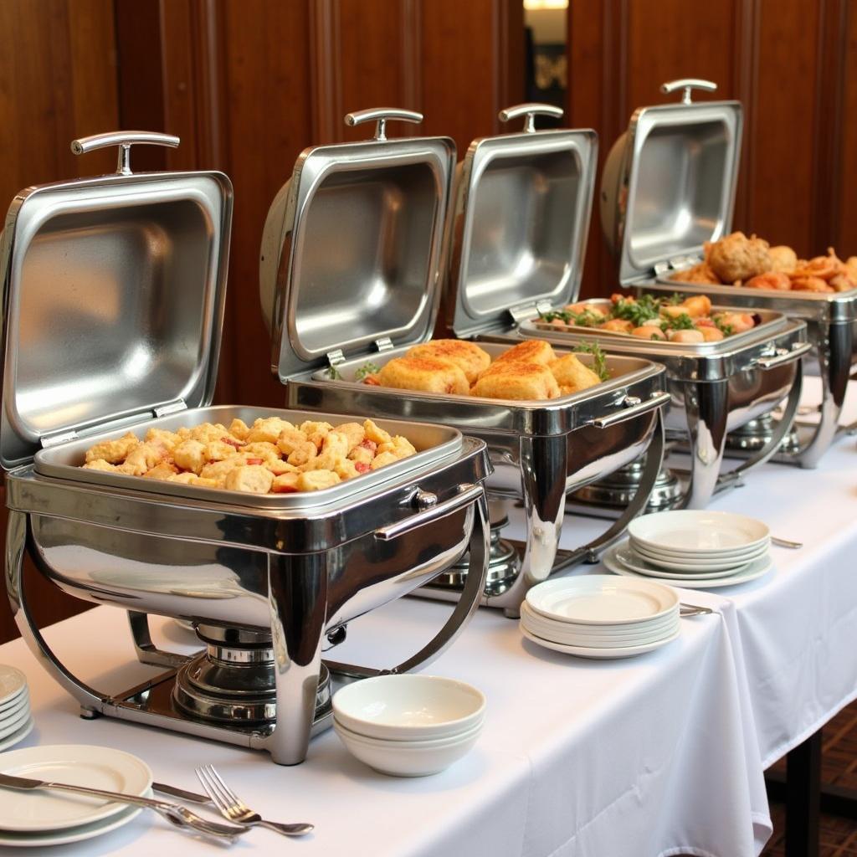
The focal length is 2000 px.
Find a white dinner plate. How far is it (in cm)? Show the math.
Location: (710, 583)
Opposite edges: (614, 573), (772, 567)
Apparent span = sqrt((772 - 614)^2 + (573 - 567)^2) = 158 px
True span ≈ 21.0 cm
Depth = focal length * true span / apparent span = 2000 * 21.0 / 158 = 265.8 cm
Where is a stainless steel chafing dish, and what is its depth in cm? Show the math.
Location: (393, 297)
Opposite edges: (338, 146), (606, 544)
Apparent span = sqrt((606 - 338)^2 + (544 - 146)^2) = 480 px
True span ≈ 69.9 cm
Depth = focal length * true span / apparent span = 2000 * 69.9 / 480 = 291.2 cm
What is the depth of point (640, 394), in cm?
273.0
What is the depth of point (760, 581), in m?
2.672
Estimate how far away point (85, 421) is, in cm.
246.5
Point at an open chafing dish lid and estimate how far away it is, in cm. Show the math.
Location: (356, 247)
Opposite edges: (284, 381), (416, 113)
Apparent span = sqrt((416 - 284)^2 + (381 - 113)^2) = 299 px
True span ≈ 44.0 cm
Depth = focal length * true span / apparent span = 2000 * 44.0 / 299 = 294.3 cm
